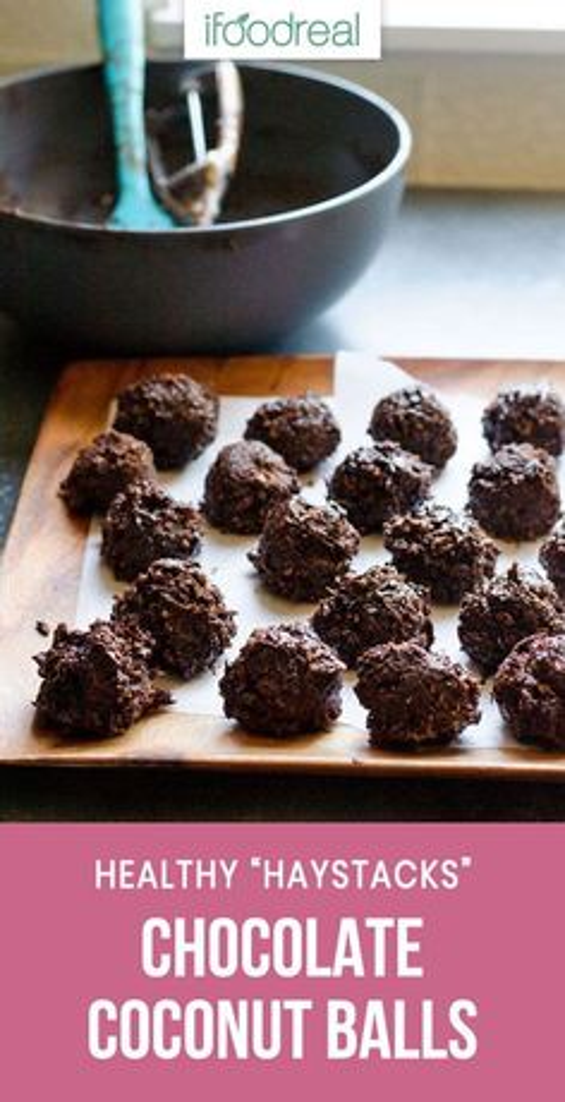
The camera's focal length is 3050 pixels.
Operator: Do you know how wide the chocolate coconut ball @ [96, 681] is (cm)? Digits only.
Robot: 3.7
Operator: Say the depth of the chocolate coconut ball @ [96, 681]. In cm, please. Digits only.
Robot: 92.6
